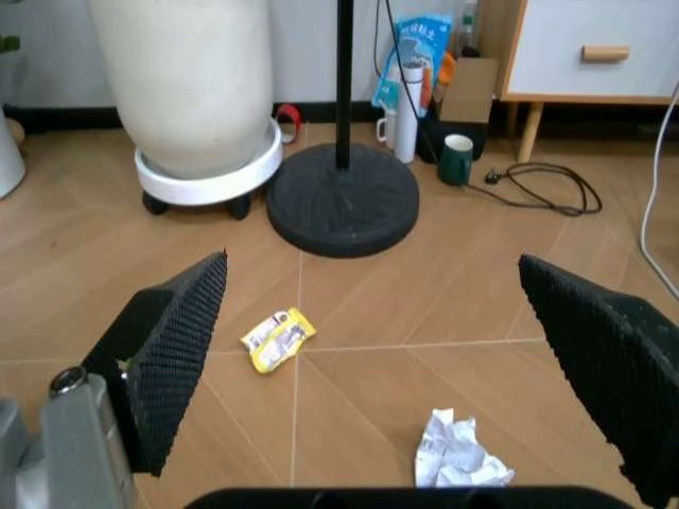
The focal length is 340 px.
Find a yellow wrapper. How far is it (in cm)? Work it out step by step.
Pixel: (274, 341)
Edge pixels: (264, 320), (290, 356)
Apparent size = √((290 - 264)² + (356 - 320)²) = 44 px
True size ≈ 8.4 cm
Distance = focal length × true size / apparent size = 340 × 8.4 / 44 = 64.9 cm
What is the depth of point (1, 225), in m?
0.898
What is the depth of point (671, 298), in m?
0.739
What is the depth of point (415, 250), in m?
0.835
